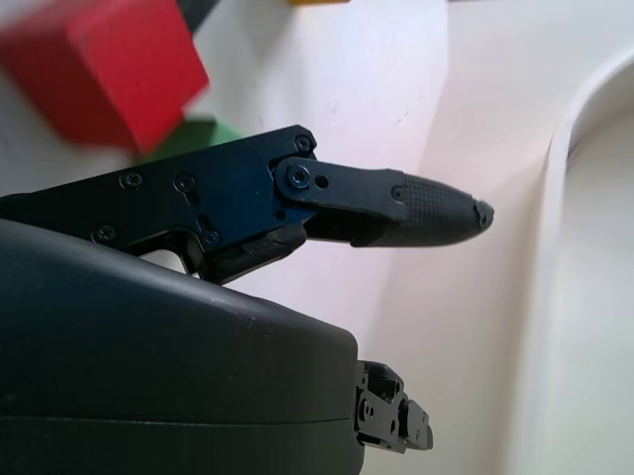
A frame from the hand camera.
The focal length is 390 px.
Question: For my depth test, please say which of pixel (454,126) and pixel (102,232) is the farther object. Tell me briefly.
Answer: Looks like pixel (454,126).

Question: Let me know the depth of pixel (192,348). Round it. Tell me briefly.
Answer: Pixel (192,348) sits about 0.06 meters away.

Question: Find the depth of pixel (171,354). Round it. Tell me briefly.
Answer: It's roughly 0.06 meters from the lens.

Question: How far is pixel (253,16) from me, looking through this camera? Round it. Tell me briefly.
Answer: Roughly 0.26 meters from the viewpoint.

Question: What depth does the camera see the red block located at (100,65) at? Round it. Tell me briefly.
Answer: Roughly 0.13 meters from the viewpoint.

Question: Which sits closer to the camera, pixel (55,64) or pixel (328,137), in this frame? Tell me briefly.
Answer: Going with pixel (55,64).

